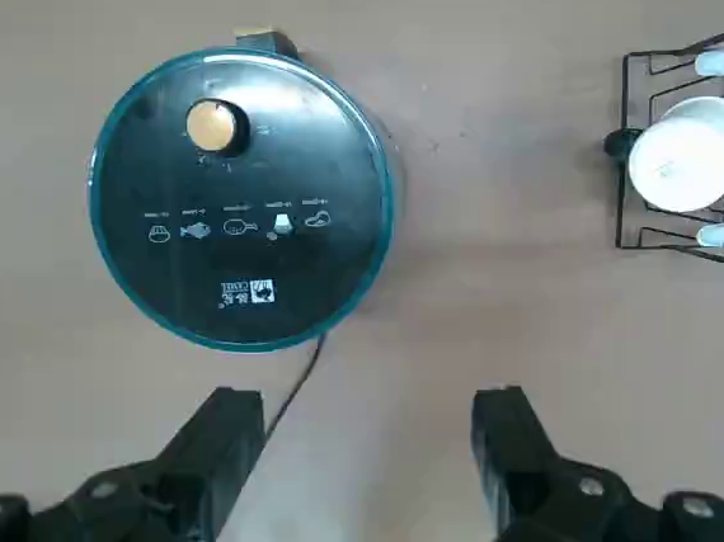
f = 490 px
What distance separates the small tan knob seen at column 211, row 119 from the camera? Use a full sentence. By my estimate, the small tan knob seen at column 211, row 119 is 0.305 metres from the camera.
Does the small tan knob seen at column 211, row 119 stretch wider than 0.02 metres? Yes or no? Yes
